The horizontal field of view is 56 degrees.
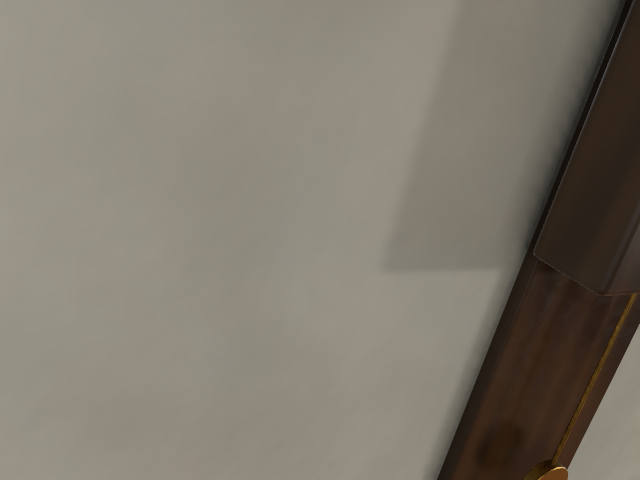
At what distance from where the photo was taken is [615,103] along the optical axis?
53.7cm

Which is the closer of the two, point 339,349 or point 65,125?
point 65,125

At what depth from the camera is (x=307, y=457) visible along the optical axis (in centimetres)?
62.5

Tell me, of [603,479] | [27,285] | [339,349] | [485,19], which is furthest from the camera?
[603,479]

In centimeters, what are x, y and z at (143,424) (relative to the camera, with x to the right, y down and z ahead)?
(-14.8, 15.5, 50.3)

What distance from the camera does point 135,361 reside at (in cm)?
47.2

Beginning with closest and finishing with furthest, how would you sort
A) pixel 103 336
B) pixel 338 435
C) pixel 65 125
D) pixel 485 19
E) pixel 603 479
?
pixel 65 125 → pixel 103 336 → pixel 485 19 → pixel 338 435 → pixel 603 479

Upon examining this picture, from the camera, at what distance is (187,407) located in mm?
518

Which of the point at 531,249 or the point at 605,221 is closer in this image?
the point at 605,221

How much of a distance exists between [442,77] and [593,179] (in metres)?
0.182

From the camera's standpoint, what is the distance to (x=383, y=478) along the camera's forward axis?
70.9 cm

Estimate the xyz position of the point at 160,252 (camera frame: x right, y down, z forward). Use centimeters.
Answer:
(-11.7, 0.9, 44.0)

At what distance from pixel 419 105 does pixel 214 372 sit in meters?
0.284

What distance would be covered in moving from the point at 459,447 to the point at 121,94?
57.3 cm

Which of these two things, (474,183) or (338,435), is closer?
(474,183)

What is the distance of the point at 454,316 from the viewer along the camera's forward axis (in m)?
0.638

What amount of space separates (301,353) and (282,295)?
72 mm

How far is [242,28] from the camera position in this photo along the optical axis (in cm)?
39.7

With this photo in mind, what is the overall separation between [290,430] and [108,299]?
0.812ft

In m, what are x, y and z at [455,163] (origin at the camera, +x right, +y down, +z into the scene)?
(0.122, -0.069, 0.542)

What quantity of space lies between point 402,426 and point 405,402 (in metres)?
0.036

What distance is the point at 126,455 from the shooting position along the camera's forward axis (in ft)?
1.670

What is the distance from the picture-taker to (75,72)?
0.361 metres
